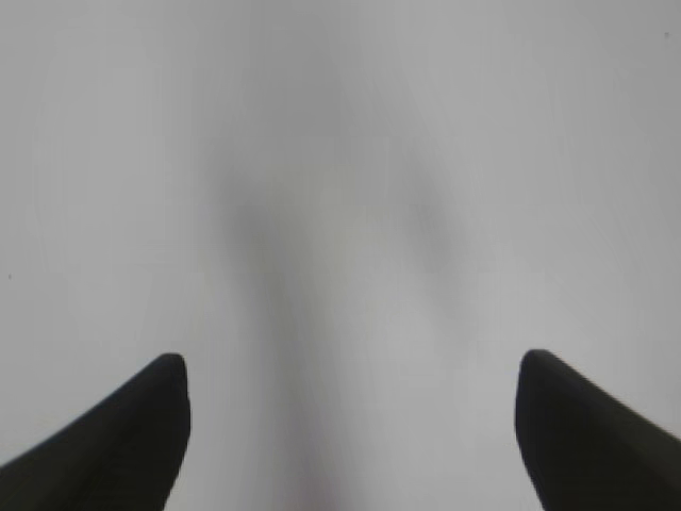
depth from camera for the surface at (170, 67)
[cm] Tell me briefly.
Seen from the camera, the surface at (170, 67) lies at a depth of 33.2 centimetres.
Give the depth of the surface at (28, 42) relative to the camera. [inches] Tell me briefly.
The distance between the lens and the surface at (28, 42) is 13.9 inches.
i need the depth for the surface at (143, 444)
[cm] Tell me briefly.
From the viewpoint of this photo, the surface at (143, 444) is 9.7 centimetres away.
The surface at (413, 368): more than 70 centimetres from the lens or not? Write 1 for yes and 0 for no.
0
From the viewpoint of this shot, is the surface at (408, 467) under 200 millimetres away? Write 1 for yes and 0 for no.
0
